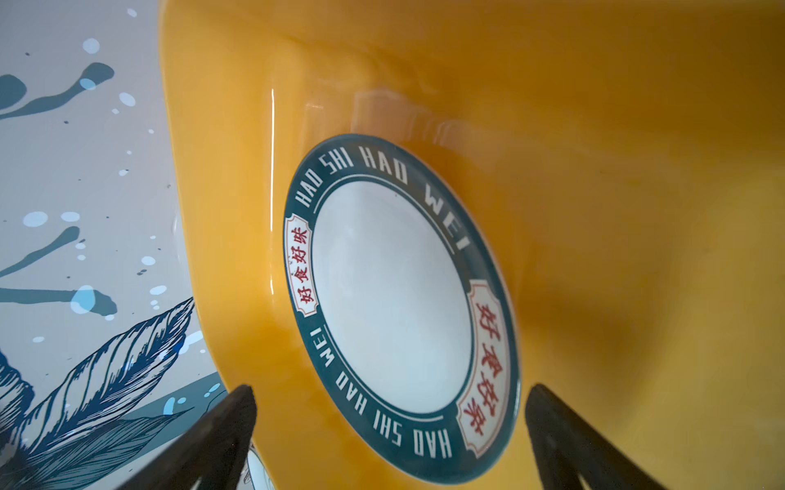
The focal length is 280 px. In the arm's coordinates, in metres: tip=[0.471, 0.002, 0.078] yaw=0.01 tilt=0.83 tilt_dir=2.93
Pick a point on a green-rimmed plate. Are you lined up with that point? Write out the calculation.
Green-rimmed plate: pixel (391, 297)
Where the gripper would land if lowered straight down: (458, 341)
Offset right in the image: about -0.043 m
Offset up in the image: about 0.002 m
Image right, in the arm's axes = (cos(yaw), sin(yaw)) = (cos(0.01), sin(0.01)) = (1.000, 0.010)
Image up, in the arm's axes = (-sin(yaw), cos(yaw)) = (-0.010, 1.000)
Move = offset right * image right + offset up * image up = -0.043 * (1.000, 0.010) + 0.002 * (-0.010, 1.000) = (-0.043, 0.002) m
Goal = tip + move = (0.471, 0.002) + (-0.043, 0.002) = (0.428, 0.004) m
Length of the move = sqrt((-0.043)^2 + 0.002^2) = 0.043 m
Lined up (within 0.02 m)? 0.043 >= 0.02, so no
